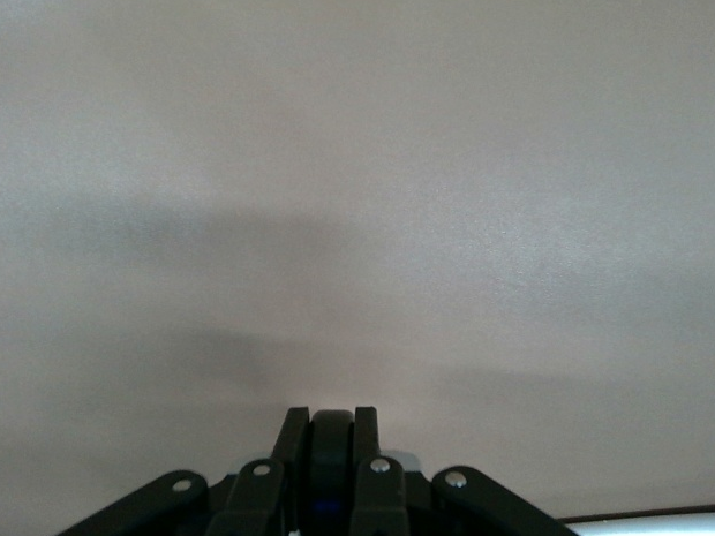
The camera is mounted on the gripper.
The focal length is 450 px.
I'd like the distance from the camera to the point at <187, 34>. 256 millimetres or so.
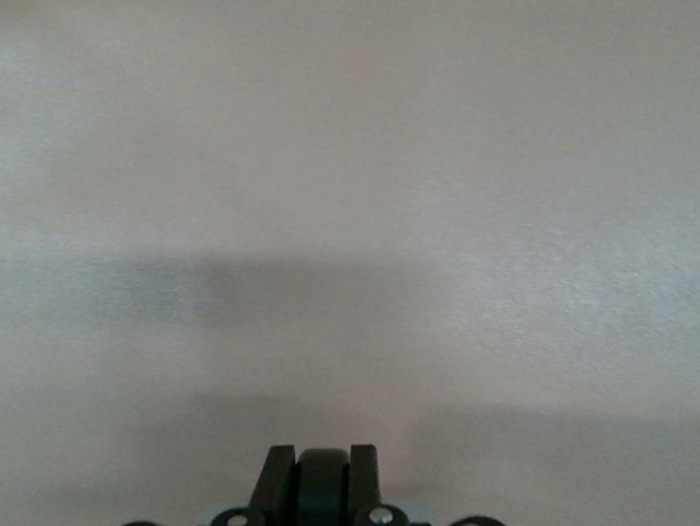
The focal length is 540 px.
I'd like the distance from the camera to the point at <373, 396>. 235 millimetres or so.
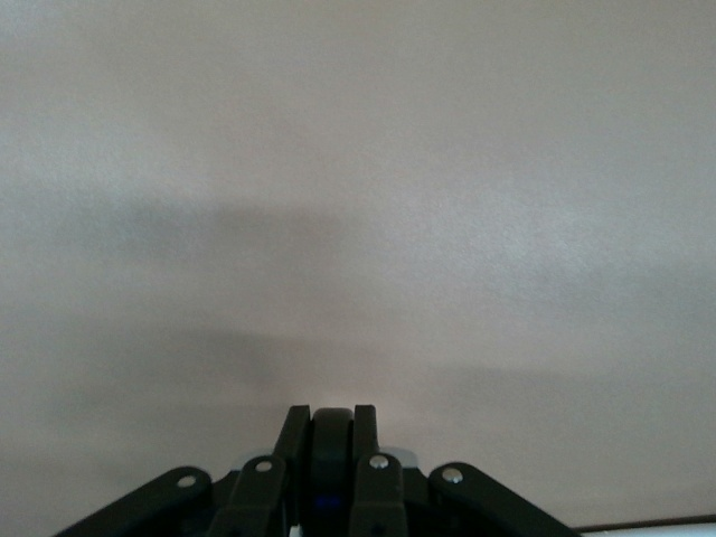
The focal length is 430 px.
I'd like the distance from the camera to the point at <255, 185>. 251 millimetres or so.
